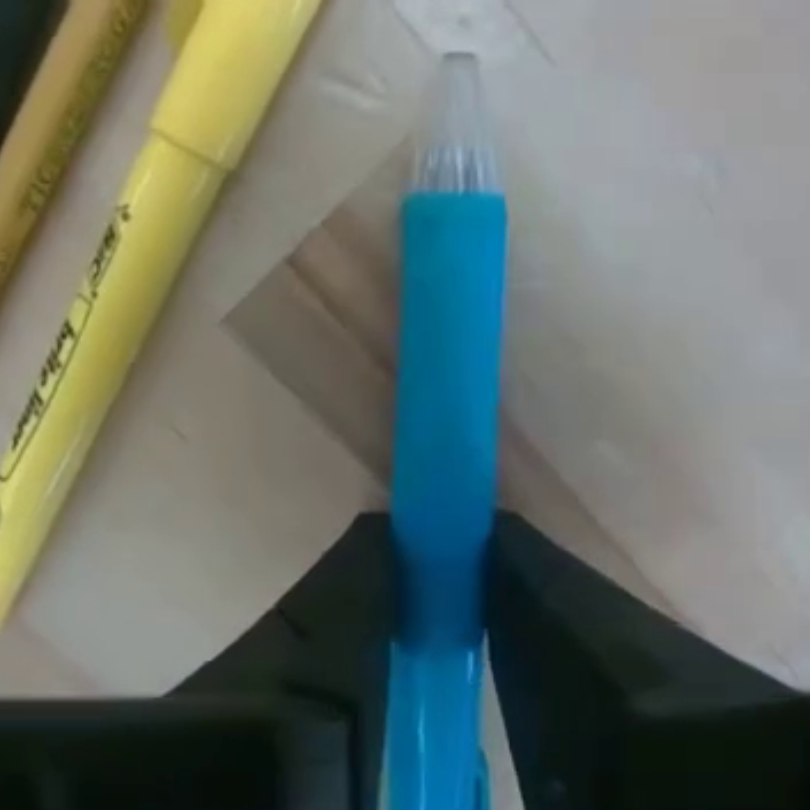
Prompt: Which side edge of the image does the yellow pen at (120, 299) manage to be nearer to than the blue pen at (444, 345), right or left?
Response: Left.

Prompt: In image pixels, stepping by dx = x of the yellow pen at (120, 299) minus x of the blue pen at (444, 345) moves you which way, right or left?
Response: Left.

